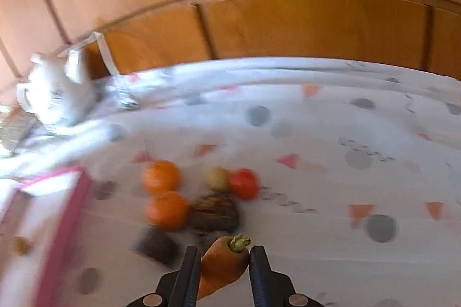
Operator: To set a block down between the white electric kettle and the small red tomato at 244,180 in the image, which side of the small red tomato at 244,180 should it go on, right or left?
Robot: left
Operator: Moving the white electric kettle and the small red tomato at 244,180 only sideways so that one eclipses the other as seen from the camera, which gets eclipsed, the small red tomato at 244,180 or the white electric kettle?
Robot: the white electric kettle
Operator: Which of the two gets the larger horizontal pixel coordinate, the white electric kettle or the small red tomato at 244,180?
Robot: the small red tomato
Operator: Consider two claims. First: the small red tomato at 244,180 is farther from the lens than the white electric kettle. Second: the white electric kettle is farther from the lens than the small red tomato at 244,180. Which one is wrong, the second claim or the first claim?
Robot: the first claim
